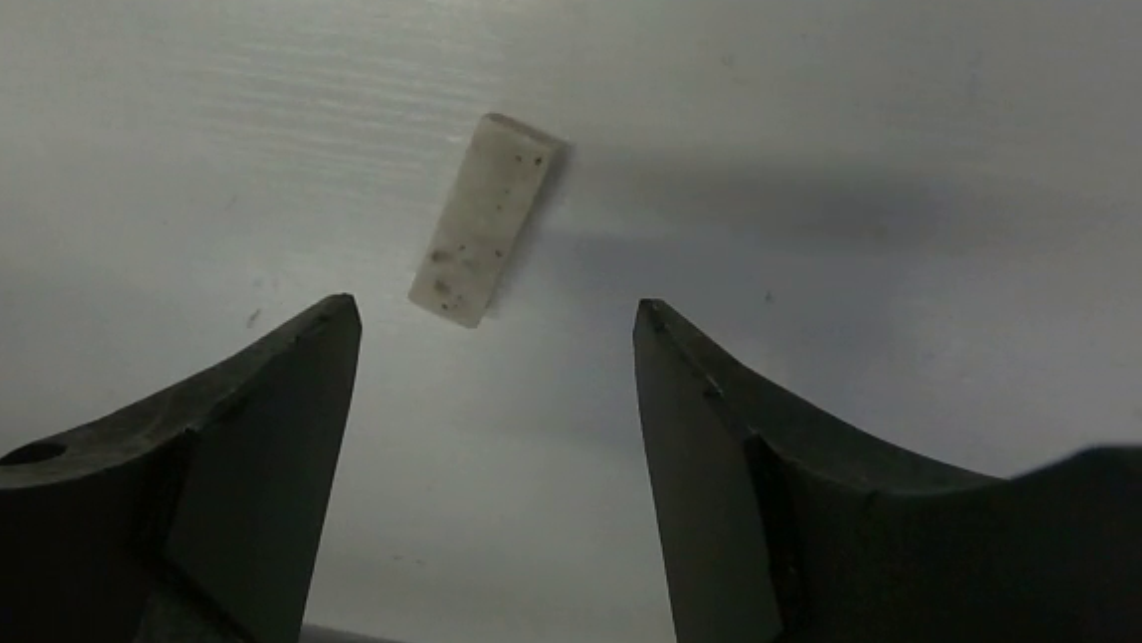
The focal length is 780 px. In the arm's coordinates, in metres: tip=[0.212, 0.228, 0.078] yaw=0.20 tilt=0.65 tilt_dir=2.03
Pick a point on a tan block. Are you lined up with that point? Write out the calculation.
Tan block: at (488, 219)
Going straight down, the gripper lands at: (545, 236)
Gap right in the image ≈ -0.014 m
Gap up in the image ≈ 0.005 m
Image right, in the arm's axes = (cos(yaw), sin(yaw)) = (cos(0.20), sin(0.20)) = (0.980, 0.199)
Image up, in the arm's axes = (-sin(yaw), cos(yaw)) = (-0.199, 0.980)
Move = gap right * image right + gap up * image up = -0.014 * (0.980, 0.199) + 0.005 * (-0.199, 0.980) = (-0.015, 0.002) m
New position = tip + move = (0.212, 0.228) + (-0.015, 0.002) = (0.197, 0.230) m
Length of the move = sqrt((-0.015)^2 + 0.002^2) = 0.015 m
Lined up (within 0.02 m)? 0.015 < 0.02, so yes
